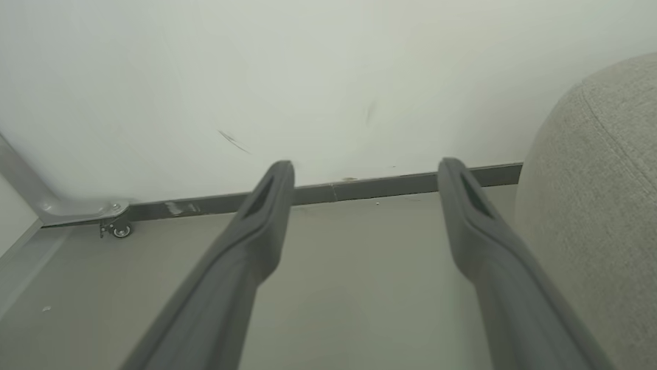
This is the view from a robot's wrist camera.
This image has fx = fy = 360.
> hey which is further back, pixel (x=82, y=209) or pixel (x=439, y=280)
Pixel (x=82, y=209).
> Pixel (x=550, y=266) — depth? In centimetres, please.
30.4 centimeters.
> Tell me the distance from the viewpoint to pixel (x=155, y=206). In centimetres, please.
87.4 centimeters.
